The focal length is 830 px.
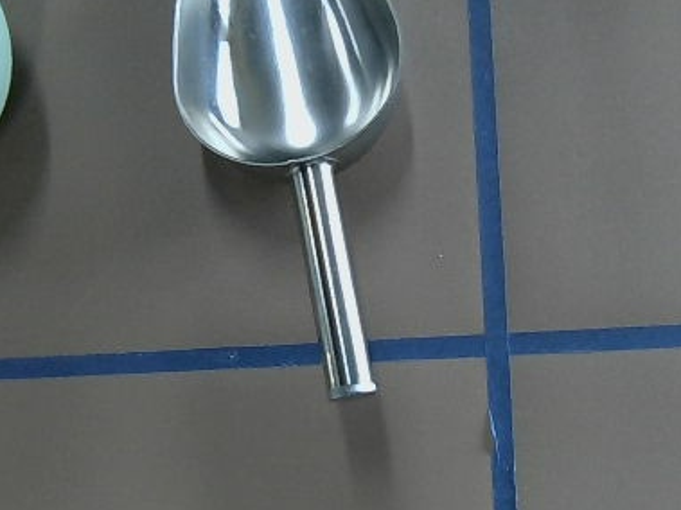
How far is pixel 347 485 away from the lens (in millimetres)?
360

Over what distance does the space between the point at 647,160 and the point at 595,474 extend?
138mm

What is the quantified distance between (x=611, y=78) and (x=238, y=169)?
172 mm

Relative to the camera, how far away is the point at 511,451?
13.85 inches

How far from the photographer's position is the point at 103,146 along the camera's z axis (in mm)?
397

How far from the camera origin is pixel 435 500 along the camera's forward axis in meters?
0.354

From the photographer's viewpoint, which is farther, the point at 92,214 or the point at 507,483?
the point at 92,214

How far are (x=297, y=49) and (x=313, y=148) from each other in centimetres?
4.6

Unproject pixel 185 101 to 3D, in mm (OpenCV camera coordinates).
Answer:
(-64, -64, 352)

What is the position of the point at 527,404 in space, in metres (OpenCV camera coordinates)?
(0.081, 0.065, 0.353)

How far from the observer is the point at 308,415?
367 millimetres

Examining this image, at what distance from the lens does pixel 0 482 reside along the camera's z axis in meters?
0.383

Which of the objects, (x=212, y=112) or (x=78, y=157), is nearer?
(x=212, y=112)

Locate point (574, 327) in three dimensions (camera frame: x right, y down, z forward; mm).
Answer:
(101, 31, 354)

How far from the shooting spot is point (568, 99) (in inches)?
14.46

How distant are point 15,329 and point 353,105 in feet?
0.619

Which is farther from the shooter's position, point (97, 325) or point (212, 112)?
point (97, 325)

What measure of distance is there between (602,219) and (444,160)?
7.4 cm

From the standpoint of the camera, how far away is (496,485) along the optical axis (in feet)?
1.151

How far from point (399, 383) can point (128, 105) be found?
0.595 feet

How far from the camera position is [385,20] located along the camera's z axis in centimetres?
35.0
